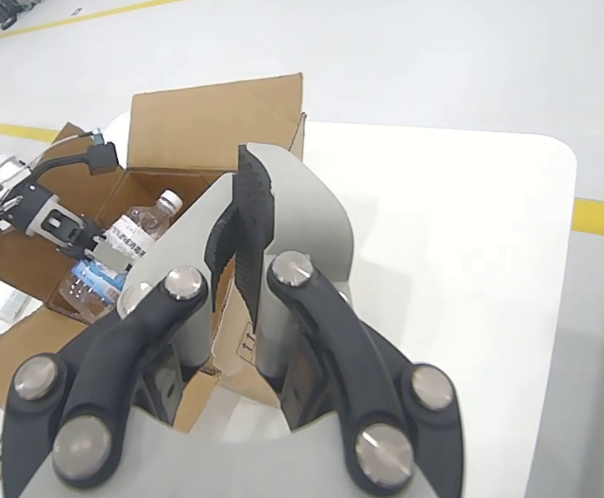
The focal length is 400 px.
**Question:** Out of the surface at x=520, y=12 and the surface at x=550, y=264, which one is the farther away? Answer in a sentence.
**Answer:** It would be the surface at x=520, y=12.

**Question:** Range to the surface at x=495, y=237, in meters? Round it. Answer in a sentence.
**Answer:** It's roughly 0.53m from the lens.

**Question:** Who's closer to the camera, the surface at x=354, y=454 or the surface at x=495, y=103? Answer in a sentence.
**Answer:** I'd say the surface at x=354, y=454.

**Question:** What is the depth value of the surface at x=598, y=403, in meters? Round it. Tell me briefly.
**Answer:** About 0.97m from the camera.

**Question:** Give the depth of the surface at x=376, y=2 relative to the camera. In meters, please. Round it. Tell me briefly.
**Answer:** 1.89m.

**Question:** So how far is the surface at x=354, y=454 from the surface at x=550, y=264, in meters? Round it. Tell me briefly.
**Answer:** Looks like 0.51m.

